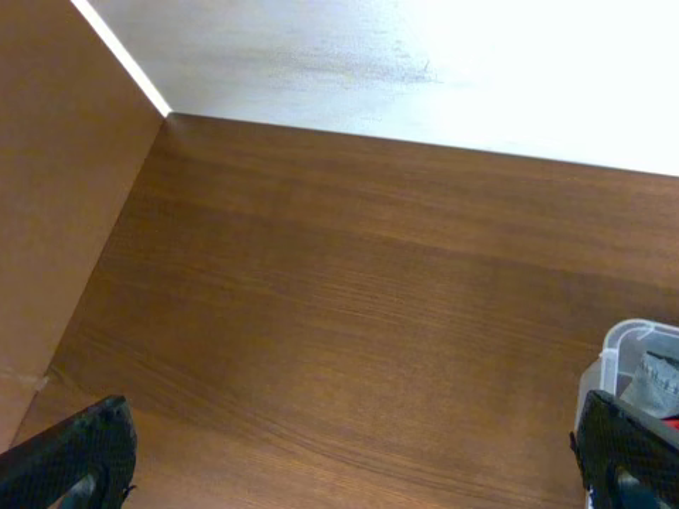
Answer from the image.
How far is the point at (x=92, y=385) from me, looking through this camera? Answer in centimetres. Format: JSON -> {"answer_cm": 58.9}
Which is farther from the spot the photo was taken from, the point at (x=96, y=120) or the point at (x=98, y=423)? Format: JSON -> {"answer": "point at (x=96, y=120)"}
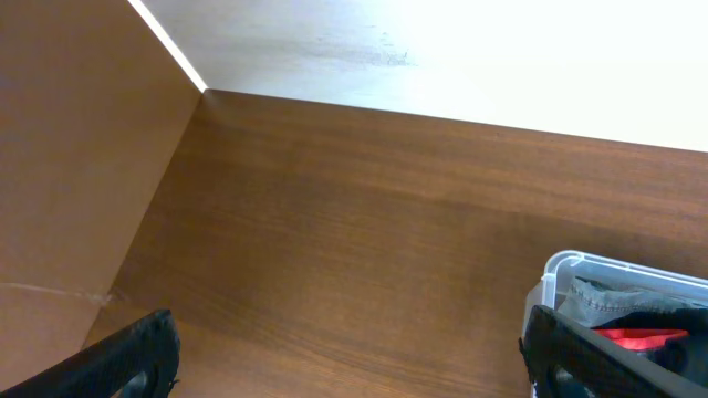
How far is the point at (x=521, y=279) from me, looking through this camera? Answer in centimetres. Format: JSON -> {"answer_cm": 50.2}
Which is farther from the spot the photo was taken from, the point at (x=54, y=230) or the point at (x=126, y=158)? Format: JSON -> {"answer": "point at (x=126, y=158)"}
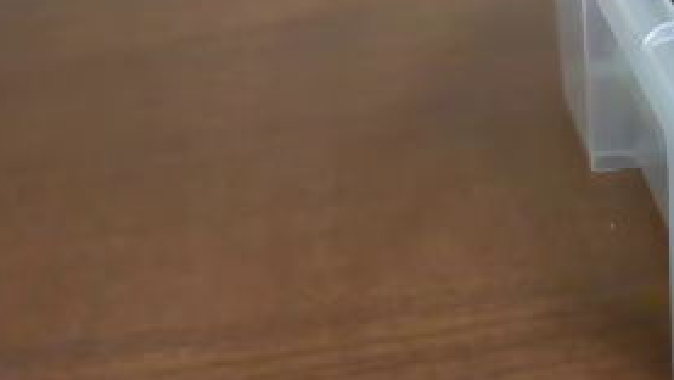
How far is the point at (x=538, y=300) from me, looking through this camera? Answer in centimetres. Format: JSON -> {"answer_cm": 29.5}
Which is farther from the spot the photo was taken from, the point at (x=222, y=130) or the point at (x=409, y=332)? Format: JSON -> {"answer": "point at (x=222, y=130)"}
